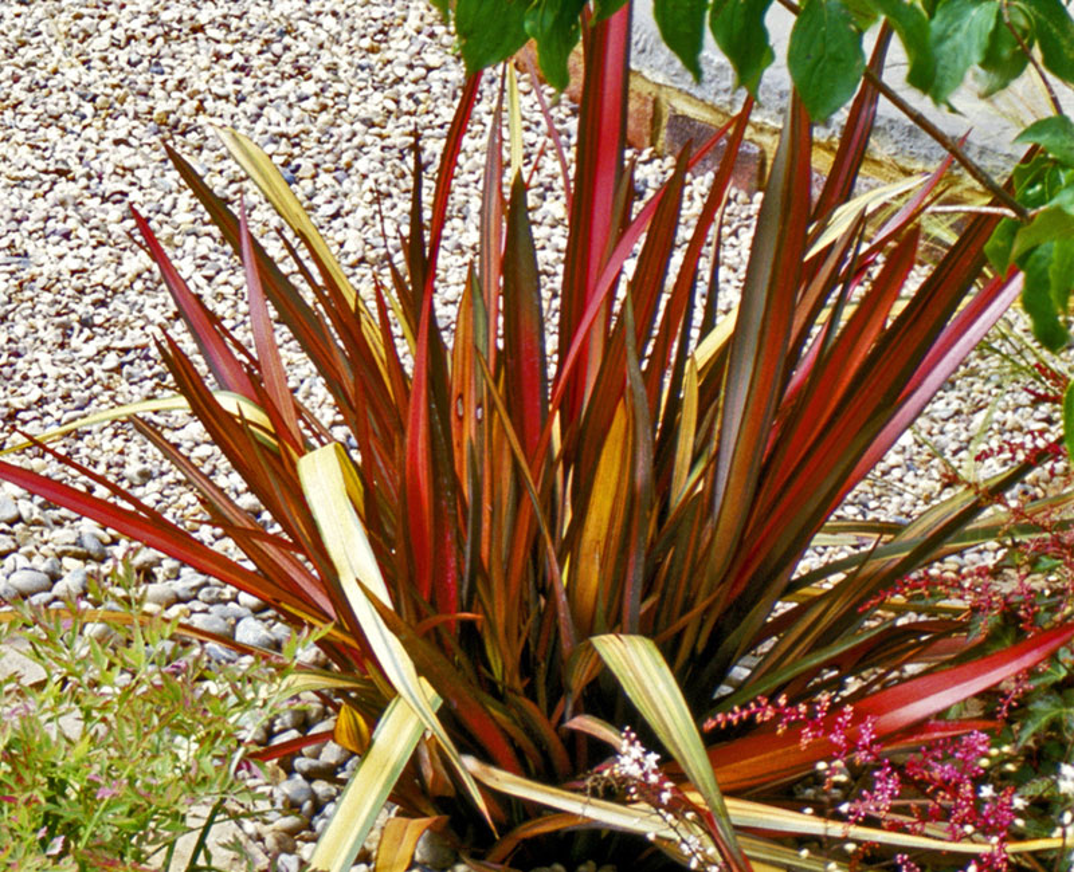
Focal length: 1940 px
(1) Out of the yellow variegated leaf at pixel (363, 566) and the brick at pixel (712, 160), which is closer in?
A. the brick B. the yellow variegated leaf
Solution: B
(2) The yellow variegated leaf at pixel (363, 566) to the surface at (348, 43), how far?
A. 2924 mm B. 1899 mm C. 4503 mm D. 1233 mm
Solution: B
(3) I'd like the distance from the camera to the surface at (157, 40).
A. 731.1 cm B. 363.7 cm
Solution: B
